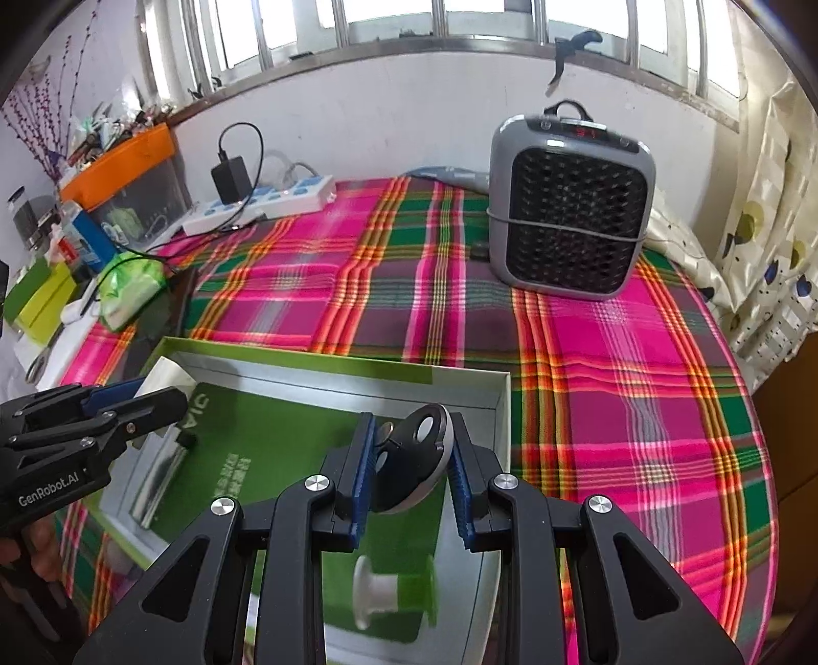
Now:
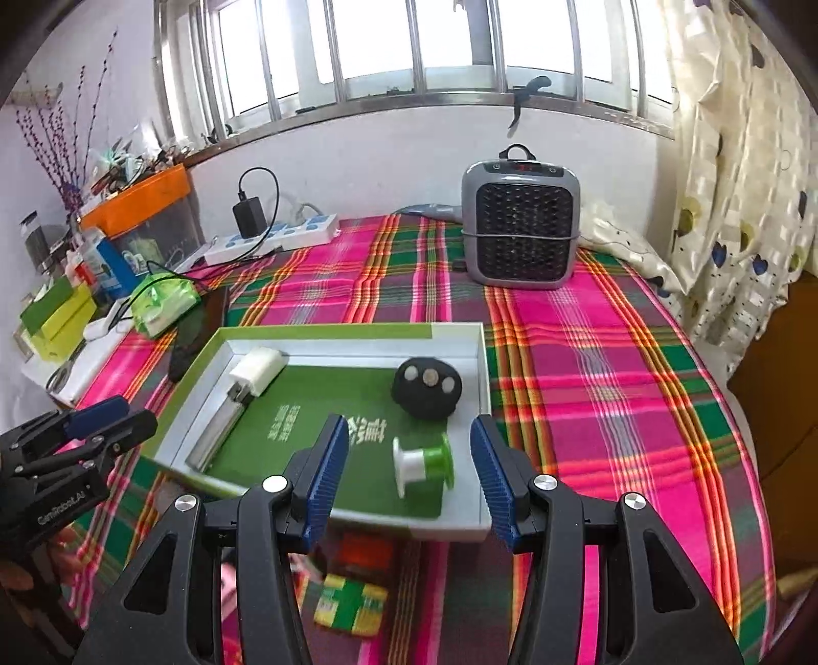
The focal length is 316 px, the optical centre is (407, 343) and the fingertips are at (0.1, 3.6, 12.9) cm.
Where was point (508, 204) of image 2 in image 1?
[560, 182]
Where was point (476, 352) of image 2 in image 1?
[495, 406]
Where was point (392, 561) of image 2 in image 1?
out of view
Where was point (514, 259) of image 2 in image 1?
[557, 259]
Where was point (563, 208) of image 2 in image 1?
[634, 198]
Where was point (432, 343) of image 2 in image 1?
[432, 389]
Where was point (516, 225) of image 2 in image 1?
[566, 212]
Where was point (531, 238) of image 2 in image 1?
[585, 234]
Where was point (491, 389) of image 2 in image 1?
[511, 464]
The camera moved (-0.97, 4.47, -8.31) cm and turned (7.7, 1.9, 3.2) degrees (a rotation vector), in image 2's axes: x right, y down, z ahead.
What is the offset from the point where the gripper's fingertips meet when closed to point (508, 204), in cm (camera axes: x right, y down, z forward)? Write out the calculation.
Same point in image 1: (560, 182)
Lens distortion: too large to triangulate
Depth by eye ≈ 25.7 cm
Right of the camera ≈ 9.3 cm
Down from the camera ≈ -12.7 cm
Offset = (right, down, depth) - fingertips = (9.3, -12.7, 25.7) - (0.1, 3.6, 12.9) = (9.2, -16.3, 12.8) cm
Is that point where the fingertips would close? no
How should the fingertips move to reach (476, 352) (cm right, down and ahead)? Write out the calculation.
Same point in image 1: (495, 406)
Lens distortion: small
With the camera's turn undone = (495, 406) rotated by (-7.7, -1.9, -3.2) degrees = (491, 446)
Disparity in y = 446 - 352 = 94 px
Pixels from centre = 446 - 343 = 103 px
Depth = (focal length * move down - pixels from centre * move ahead) / disparity = (316 * 4.47 - 103 * (-8.31)) / 94 = (1412.52 - (-855.93)) / 94 = 2268.45 / 94 = 24.1 cm
Right of the camera = (x - centre x) * depth / focal length = (476 - 407) * 24.1 / 316 = 5.3 cm
Down from the camera = (y - centre y) * depth / focal length = (352 - 343) * 24.1 / 316 = 0.7 cm
Offset = (right, down, depth) - fingertips = (5.3, 0.7, 24.1) - (0.1, 3.6, 12.9) = (5.2, -2.9, 11.2) cm
Is that point where the fingertips would close? no
